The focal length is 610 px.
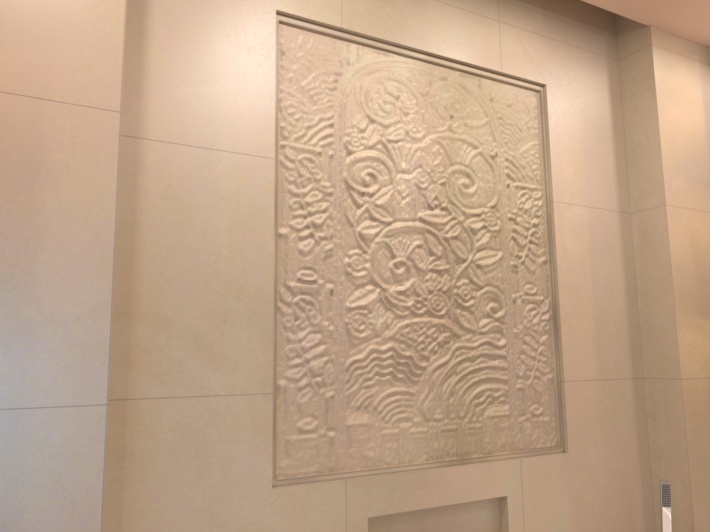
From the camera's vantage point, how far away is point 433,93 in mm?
2050

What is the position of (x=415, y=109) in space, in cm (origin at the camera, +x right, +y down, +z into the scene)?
(20, -51, 200)

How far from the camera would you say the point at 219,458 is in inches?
60.0

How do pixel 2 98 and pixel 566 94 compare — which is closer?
pixel 2 98

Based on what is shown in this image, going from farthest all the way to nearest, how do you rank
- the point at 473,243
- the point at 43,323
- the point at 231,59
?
the point at 473,243 > the point at 231,59 > the point at 43,323

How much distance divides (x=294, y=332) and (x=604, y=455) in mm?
1254

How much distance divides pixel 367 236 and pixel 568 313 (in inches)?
32.7

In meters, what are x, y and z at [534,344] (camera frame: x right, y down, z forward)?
(0.62, 0.27, 2.12)

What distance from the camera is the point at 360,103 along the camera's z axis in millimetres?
1904

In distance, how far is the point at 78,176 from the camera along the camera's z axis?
131 cm

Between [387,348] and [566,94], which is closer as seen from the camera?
[387,348]

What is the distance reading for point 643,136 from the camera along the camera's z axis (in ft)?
7.85

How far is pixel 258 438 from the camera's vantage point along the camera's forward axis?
1578 mm

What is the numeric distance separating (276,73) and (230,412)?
95 cm

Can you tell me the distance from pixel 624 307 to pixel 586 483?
0.67m

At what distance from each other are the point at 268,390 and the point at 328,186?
0.61 m

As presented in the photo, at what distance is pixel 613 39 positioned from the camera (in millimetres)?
2518

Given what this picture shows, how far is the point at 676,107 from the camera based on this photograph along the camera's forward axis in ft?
7.90

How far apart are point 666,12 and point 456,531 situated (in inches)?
79.2

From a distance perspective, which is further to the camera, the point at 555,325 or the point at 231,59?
the point at 555,325

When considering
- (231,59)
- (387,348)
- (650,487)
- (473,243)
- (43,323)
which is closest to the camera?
(43,323)

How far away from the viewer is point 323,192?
1.80 m

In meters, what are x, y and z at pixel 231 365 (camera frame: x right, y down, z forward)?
(-0.31, 0.25, 1.57)
